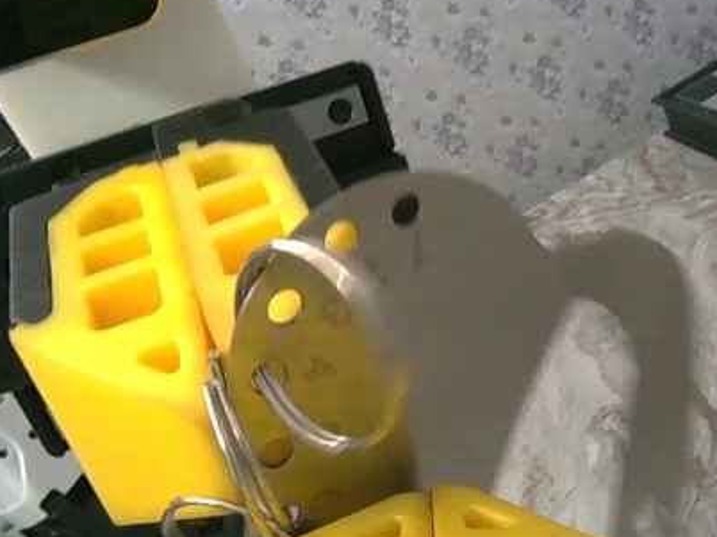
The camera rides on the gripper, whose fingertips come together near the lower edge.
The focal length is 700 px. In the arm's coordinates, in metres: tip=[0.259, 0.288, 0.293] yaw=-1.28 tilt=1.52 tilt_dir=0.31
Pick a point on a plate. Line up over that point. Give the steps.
Plate: at (441, 314)
Spot straight below the gripper: (432, 523)
Gap right in the picture ≈ 0.013 m
Gap up in the picture ≈ 0.009 m
Picture right, in the arm's axes = (cos(yaw), sin(yaw)) = (cos(-1.28), sin(-1.28)) = (0.287, -0.958)
Picture up, in the arm's axes = (-sin(yaw), cos(yaw)) = (0.958, 0.287)
Move = gap right × picture right + gap up × picture up = 0.013 × (0.287, -0.958) + 0.009 × (0.958, 0.287) = (0.012, -0.010) m
Goal = tip + move = (0.259, 0.288) + (0.012, -0.010) = (0.271, 0.278) m
Distance to move = √(0.012² + (-0.010)²) = 0.016 m
Lined up before moving (within 0.02 m)? 0.016 < 0.02, so yes
